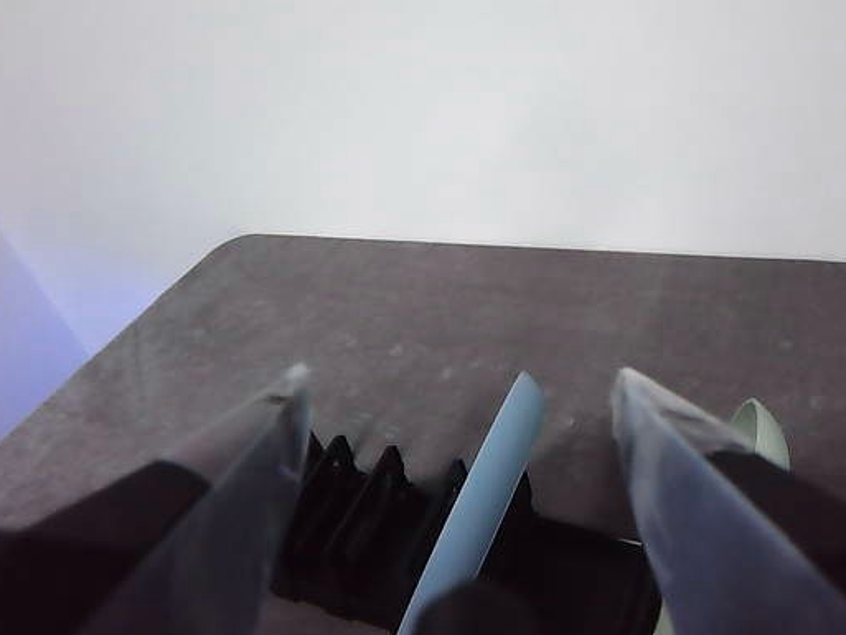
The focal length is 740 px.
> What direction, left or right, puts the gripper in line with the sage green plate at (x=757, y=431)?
Right
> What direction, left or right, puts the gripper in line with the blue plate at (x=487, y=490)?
Right
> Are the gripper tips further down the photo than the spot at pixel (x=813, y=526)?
No
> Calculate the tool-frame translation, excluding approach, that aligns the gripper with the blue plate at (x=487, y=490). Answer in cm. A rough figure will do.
1 cm to the right and 21 cm down
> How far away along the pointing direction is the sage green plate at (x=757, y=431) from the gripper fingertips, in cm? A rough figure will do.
Around 22 cm
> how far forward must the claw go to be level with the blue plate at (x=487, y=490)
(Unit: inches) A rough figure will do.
Around 9 in
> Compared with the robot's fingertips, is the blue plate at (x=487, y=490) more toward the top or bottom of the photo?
Bottom
